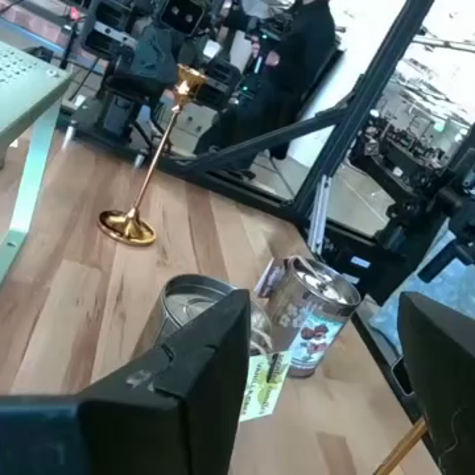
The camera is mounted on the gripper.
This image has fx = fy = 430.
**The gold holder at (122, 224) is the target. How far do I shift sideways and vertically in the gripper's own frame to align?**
Left by 19.0 centimeters, then down by 8.8 centimeters.

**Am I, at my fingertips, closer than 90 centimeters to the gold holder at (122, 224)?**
Yes.

